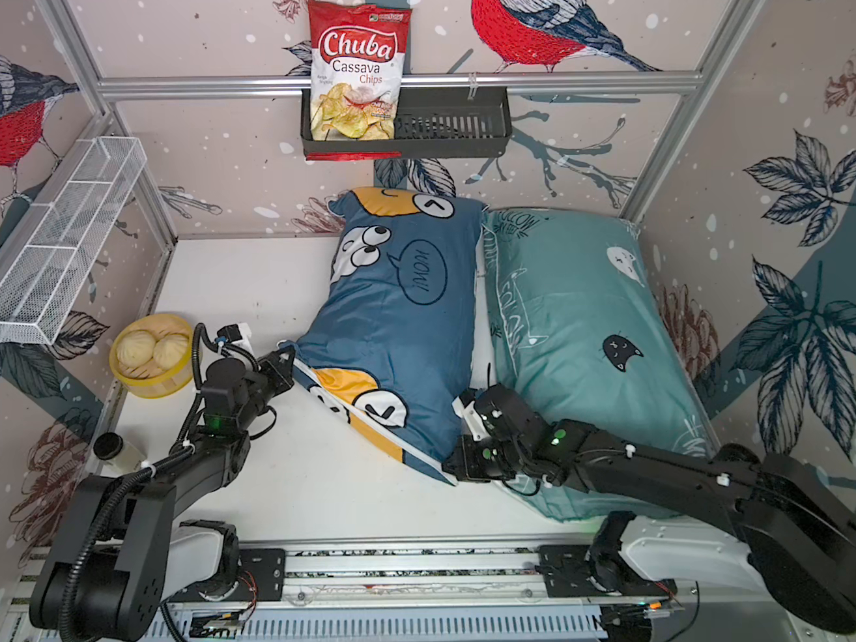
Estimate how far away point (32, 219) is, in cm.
75.9
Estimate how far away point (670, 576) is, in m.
0.612
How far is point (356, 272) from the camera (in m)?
0.966
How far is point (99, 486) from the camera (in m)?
0.458
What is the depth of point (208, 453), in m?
0.609
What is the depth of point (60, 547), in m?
0.430
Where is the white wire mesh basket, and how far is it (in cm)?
(33, 304), 71.0 cm
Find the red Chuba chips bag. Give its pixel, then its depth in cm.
(359, 51), 84.5 cm
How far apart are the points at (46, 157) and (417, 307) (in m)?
0.724
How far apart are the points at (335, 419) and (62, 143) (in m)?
0.726
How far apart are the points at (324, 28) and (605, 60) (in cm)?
55.7
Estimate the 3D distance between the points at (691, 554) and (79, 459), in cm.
99.6
